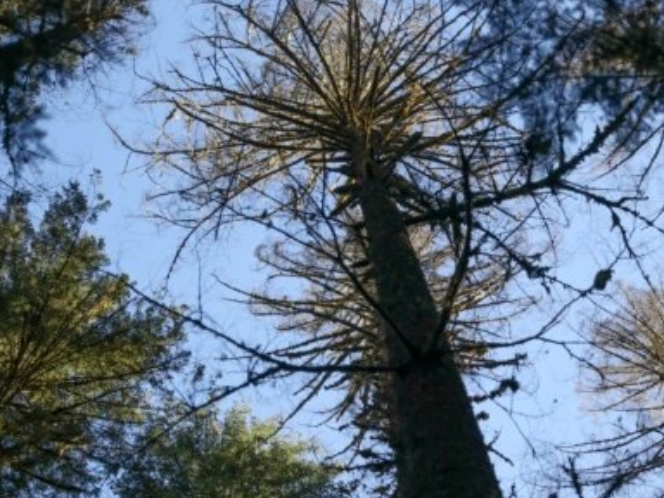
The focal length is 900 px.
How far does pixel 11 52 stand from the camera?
7.80 metres

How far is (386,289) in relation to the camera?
20.1 feet

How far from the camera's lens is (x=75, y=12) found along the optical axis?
899cm

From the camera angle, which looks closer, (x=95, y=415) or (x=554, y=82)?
(x=554, y=82)

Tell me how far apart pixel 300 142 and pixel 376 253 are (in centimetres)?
381

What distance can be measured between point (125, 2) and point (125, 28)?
294mm

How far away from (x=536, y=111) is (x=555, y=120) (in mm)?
179

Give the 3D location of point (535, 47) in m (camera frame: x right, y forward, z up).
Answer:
(1.32, 5.83, 1.31)

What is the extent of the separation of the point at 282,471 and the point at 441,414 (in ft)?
27.1

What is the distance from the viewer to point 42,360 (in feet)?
30.7

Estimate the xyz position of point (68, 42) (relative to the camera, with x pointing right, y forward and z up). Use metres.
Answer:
(-2.56, 9.17, 2.01)

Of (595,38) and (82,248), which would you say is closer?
(595,38)

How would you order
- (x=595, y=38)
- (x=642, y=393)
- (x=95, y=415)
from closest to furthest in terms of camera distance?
(x=595, y=38), (x=95, y=415), (x=642, y=393)

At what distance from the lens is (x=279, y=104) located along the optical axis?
9.45m

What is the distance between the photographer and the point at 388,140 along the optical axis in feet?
32.0

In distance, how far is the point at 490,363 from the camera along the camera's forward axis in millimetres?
8317

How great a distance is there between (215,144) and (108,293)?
214 cm

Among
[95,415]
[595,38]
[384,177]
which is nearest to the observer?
[595,38]

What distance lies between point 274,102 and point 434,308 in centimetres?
413

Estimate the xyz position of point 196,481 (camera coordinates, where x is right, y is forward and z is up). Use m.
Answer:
(-1.75, 11.70, -3.01)

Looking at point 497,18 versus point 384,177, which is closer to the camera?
point 497,18

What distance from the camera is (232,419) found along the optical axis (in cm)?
1455

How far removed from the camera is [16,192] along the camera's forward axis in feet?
29.1
